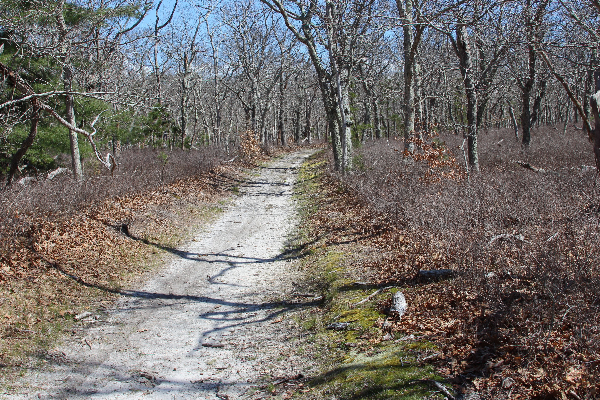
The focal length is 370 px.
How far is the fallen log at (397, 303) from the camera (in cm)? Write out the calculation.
Edges: (403, 293), (399, 319)
Actual span ≈ 31.1 cm
Span in the image = √((403 - 399)² + (319 - 293)²) = 26 px
Distance from the camera = focal length · actual span / span in the image = 370 · 31.1 / 26 = 442.6 cm
